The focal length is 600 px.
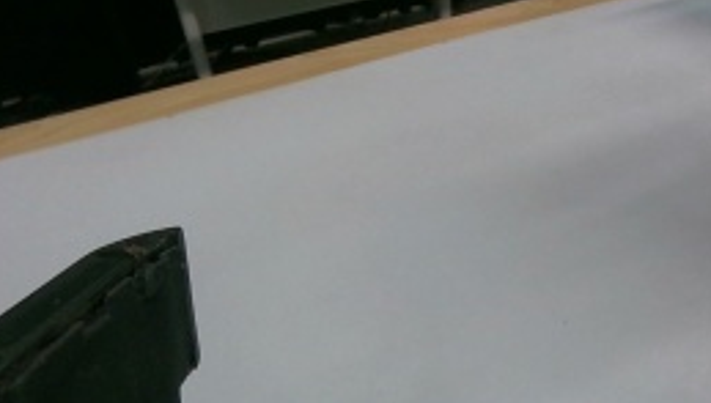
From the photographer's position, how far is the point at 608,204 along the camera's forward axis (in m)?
0.261

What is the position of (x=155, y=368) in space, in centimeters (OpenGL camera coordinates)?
(-2.6, -2.2, -8.0)

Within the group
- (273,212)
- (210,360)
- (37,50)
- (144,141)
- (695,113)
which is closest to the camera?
(210,360)

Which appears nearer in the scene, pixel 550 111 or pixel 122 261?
pixel 122 261

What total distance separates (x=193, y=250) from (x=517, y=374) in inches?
5.98

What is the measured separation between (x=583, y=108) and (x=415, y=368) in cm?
21.0

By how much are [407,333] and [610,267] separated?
87 mm

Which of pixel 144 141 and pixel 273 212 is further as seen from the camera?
pixel 144 141

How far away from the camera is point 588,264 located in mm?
231

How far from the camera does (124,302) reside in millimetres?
75

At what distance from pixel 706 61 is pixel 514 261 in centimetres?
24.5

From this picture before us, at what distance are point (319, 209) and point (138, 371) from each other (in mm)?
210

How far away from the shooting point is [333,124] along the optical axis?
0.354m

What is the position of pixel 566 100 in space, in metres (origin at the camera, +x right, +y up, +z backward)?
(0.127, 0.061, -0.348)

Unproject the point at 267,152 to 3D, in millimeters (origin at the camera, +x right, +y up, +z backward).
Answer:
(-47, 27, -336)

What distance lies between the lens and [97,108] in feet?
1.502

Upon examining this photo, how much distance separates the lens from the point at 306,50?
2.122 meters

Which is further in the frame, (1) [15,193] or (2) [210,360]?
(1) [15,193]

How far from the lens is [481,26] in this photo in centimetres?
52.0

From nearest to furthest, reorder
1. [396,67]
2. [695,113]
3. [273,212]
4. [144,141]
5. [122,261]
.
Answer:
[122,261] < [273,212] < [695,113] < [144,141] < [396,67]

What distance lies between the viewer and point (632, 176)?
0.904 ft

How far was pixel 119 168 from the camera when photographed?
339 mm
